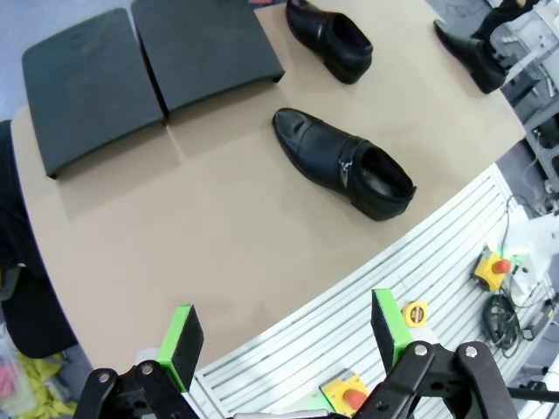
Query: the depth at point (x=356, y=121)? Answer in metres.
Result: The camera is 0.599 metres from point (x=356, y=121).
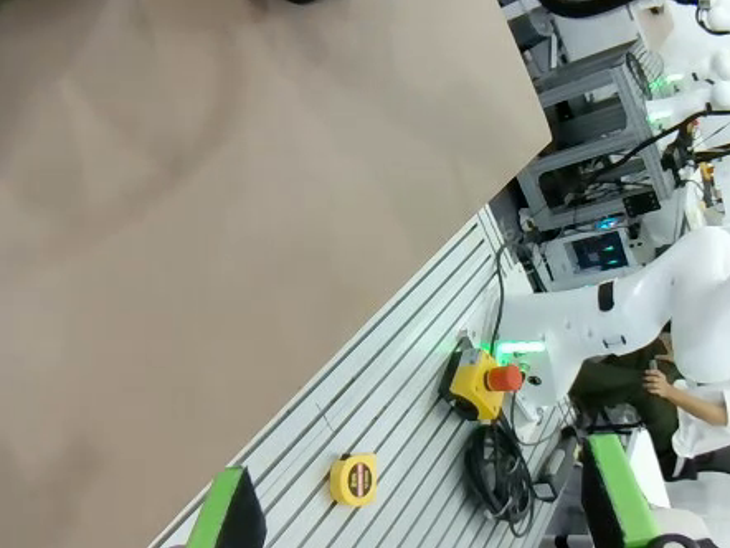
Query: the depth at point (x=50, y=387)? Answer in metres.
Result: The camera is 0.325 metres from point (x=50, y=387).
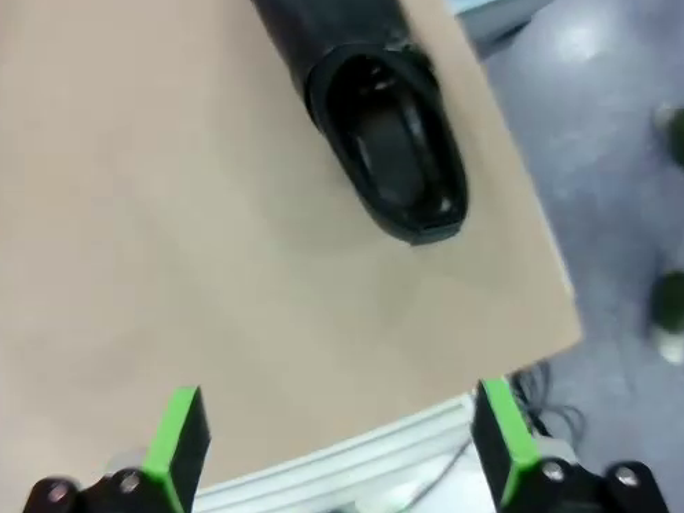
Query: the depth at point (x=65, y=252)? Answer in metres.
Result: The camera is 0.389 metres from point (x=65, y=252).
